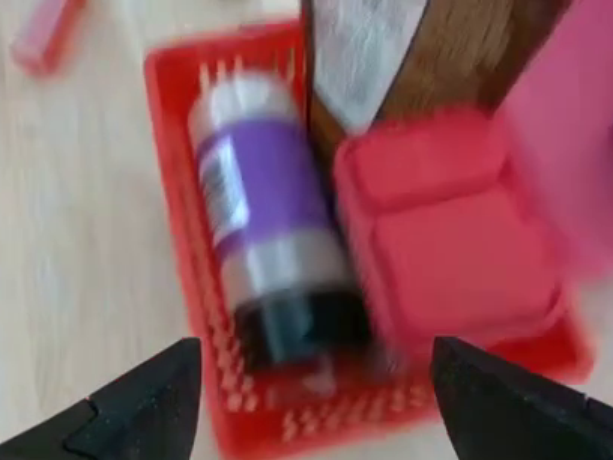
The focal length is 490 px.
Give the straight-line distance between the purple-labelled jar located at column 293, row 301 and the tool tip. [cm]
around 5.1 centimeters

